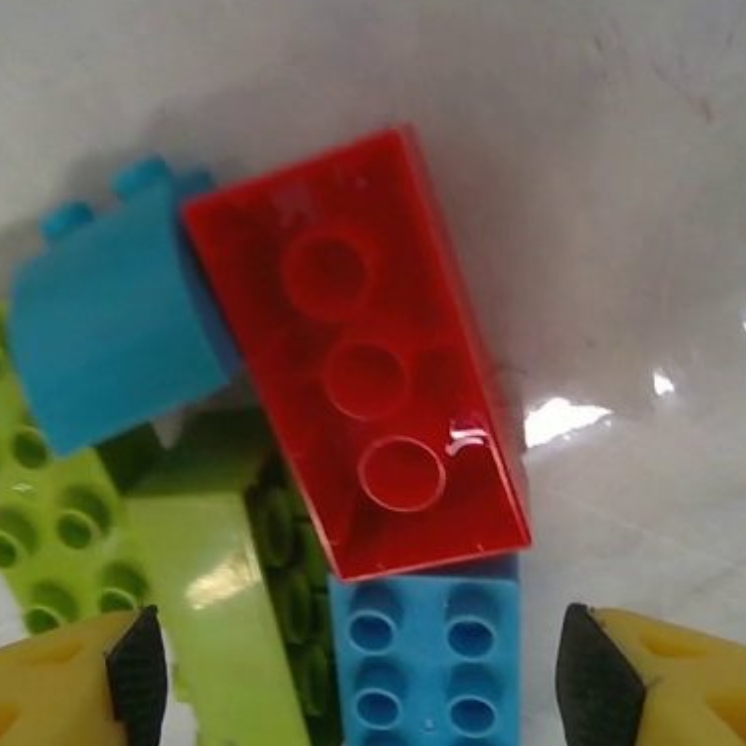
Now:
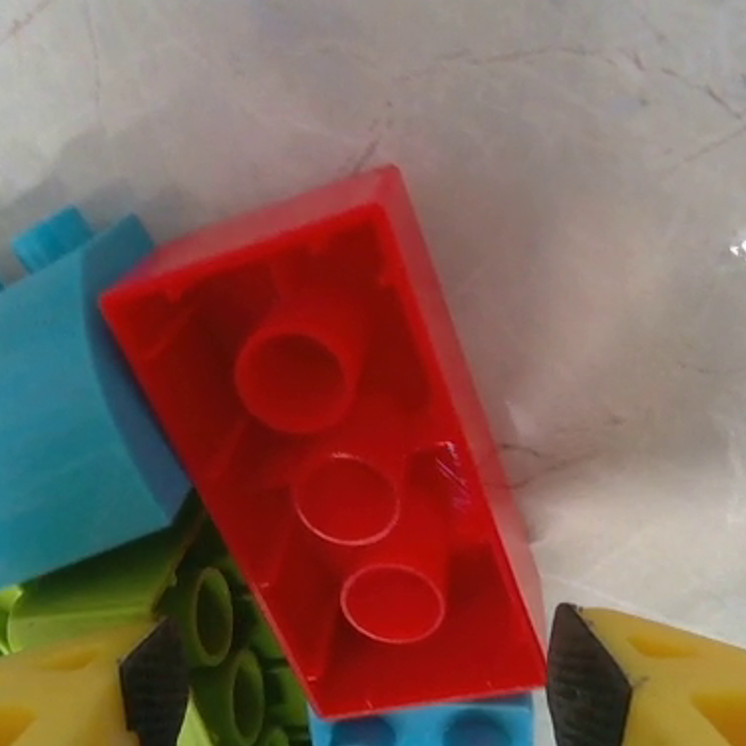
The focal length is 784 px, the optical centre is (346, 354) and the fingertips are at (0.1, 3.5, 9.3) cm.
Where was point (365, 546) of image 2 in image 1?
[379, 421]
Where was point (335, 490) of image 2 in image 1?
[356, 370]
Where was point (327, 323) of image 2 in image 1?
[355, 231]
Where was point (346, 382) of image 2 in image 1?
[368, 277]
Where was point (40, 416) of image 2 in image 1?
[134, 300]
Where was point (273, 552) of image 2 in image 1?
[307, 426]
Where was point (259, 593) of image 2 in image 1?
[293, 461]
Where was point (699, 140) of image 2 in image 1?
[648, 106]
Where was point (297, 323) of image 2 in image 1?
[332, 229]
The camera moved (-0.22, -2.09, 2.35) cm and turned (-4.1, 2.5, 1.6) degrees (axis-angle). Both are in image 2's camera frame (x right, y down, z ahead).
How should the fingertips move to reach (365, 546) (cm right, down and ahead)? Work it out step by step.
In image 1: (379, 421)
Lens distortion: small
Corrected for the turn = (379, 421) rotated by (4.1, -2.5, -1.6) degrees = (346, 364)
Parallax in y = 364 - 546 = -182 px
Pixels from centre = 364 - 354 = 10 px
Depth = (focal length · move down - pixels from centre · move ahead) / parallax = (784 · (-2.09) - 10 · 2.35) / (-182) = (-1638.56 - 23.5) / (-182) = -1662.06 / (-182) = 9.1 cm
Right of the camera = (x - centre x) · depth / focal length = (365 - 346) · 9.1 / 784 = 0.2 cm
Down from the camera = (y - centre y) · depth / focal length = (546 - 354) · 9.1 / 784 = 2.2 cm
From the fingertips = (right, down, depth) - fingertips = (0.2, 2.2, 9.1) - (0.1, 3.5, 9.3) = (0.1, -1.3, -0.2) cm
Would the fingertips close on that exact spot? maybe
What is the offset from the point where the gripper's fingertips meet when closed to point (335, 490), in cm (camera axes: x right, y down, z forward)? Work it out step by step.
In image 1: (356, 370)
Lens distortion: small
Corrected for the turn = (356, 370) rotated by (4.1, -2.5, -1.6) degrees = (321, 314)
Parallax in y = 314 - 490 = -176 px
Pixels from centre = 314 - 354 = -40 px
Depth = (focal length · move down - pixels from centre · move ahead) / parallax = (784 · (-2.09) - (-40) · 2.35) / (-176) = (-1638.56 - (-94)) / (-176) = -1544.56 / (-176) = 8.8 cm
Right of the camera = (x - centre x) · depth / focal length = (335 - 346) · 8.8 / 784 = -0.1 cm
Down from the camera = (y - centre y) · depth / focal length = (490 - 354) · 8.8 / 784 = 1.5 cm
From the fingertips = (right, down, depth) - fingertips = (-0.1, 1.5, 8.8) - (0.1, 3.5, 9.3) = (-0.2, -2.0, -0.5) cm
Would the fingertips close on that exact spot? no
